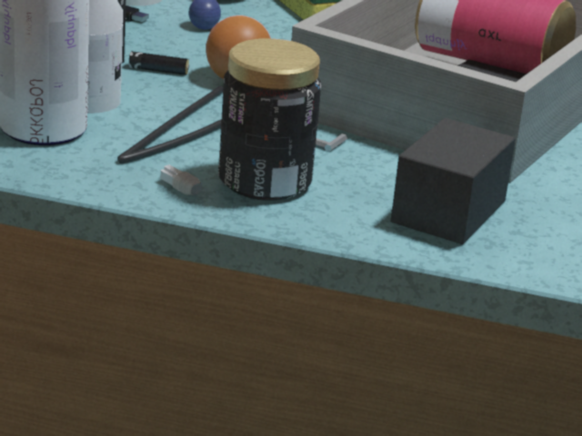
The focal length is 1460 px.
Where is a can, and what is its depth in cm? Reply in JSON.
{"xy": [496, 30], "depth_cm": 120.2}
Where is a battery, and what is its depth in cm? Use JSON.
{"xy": [158, 63], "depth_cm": 124.0}
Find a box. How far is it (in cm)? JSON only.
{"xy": [452, 180], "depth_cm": 99.7}
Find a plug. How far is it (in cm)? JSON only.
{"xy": [181, 180], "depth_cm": 104.5}
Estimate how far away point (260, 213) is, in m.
1.03
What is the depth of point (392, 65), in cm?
112.3
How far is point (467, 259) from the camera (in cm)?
99.6
